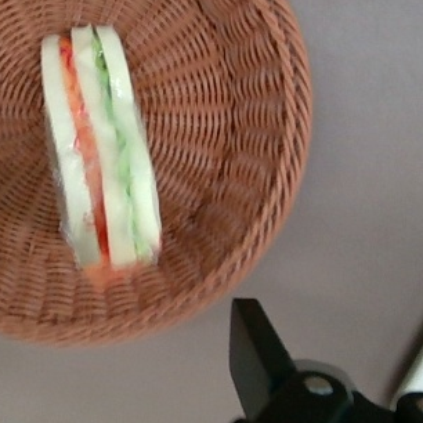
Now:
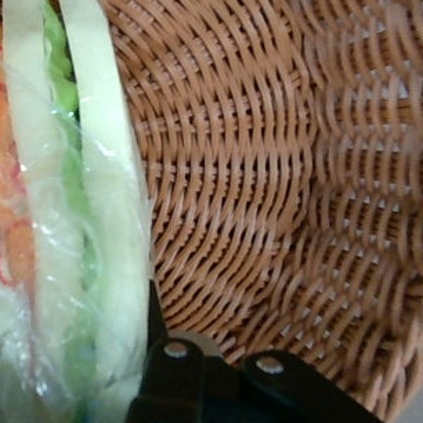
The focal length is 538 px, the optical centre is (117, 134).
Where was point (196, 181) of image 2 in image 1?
[167, 125]
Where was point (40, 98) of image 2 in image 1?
[92, 75]
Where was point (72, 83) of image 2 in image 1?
[106, 70]
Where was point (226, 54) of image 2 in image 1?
[181, 57]
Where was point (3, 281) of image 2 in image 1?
[75, 151]
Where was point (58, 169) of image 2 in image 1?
[102, 105]
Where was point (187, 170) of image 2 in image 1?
[162, 118]
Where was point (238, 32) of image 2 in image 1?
[188, 45]
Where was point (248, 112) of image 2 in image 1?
[194, 87]
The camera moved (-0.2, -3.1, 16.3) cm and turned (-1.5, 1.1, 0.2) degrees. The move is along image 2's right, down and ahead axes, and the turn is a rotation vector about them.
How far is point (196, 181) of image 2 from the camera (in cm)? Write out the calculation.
Match in image 1: (167, 125)
Lens distortion: small
Corrected for the turn = (167, 125) rotated by (1.5, -1.1, -0.2) degrees = (157, 111)
Disparity in y = 111 - 181 = -70 px
Pixels from centre = 111 - 134 = -23 px
Depth = (focal length * move down - pixels from centre * move ahead) / disparity = (538 * (-3.1) - (-23) * 16.3) / (-70) = (-1667.8 - (-374.9)) / (-70) = -1292.9 / (-70) = 18.5 cm
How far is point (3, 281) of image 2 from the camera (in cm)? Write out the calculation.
Match in image 1: (75, 151)
Lens distortion: small
Corrected for the turn = (75, 151) rotated by (1.5, -1.1, -0.2) degrees = (65, 137)
Disparity in y = 137 - 281 = -144 px
Pixels from centre = 137 - 134 = 3 px
Depth = (focal length * move down - pixels from centre * move ahead) / disparity = (538 * (-3.1) - 3 * 16.3) / (-144) = (-1667.8 - 48.9) / (-144) = -1716.7 / (-144) = 11.9 cm
